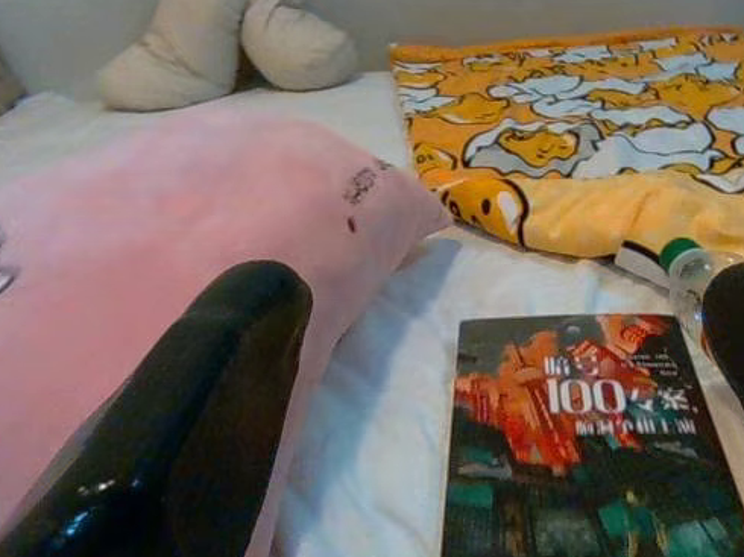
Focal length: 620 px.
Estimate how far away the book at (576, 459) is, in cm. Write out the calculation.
Actual size ≈ 13.5 cm
Opposite edges: (450, 459), (725, 459)
Size in the image = 725 - 450 = 275 px
Depth = focal length * actual size / size in the image = 620 * 13.5 / 275 = 30.4 cm
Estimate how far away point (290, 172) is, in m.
0.366
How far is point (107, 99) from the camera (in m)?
1.126
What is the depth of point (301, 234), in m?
0.332
